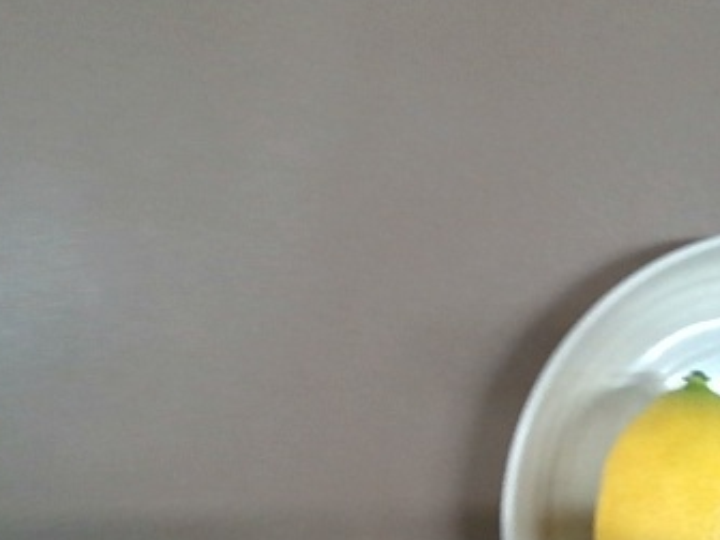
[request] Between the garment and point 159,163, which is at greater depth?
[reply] No garment in view, so I can't say.
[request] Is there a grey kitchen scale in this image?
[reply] no
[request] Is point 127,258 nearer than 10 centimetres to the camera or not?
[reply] no
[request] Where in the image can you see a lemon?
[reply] 697,521
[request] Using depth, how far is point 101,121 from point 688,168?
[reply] About 20.8 centimetres apart.
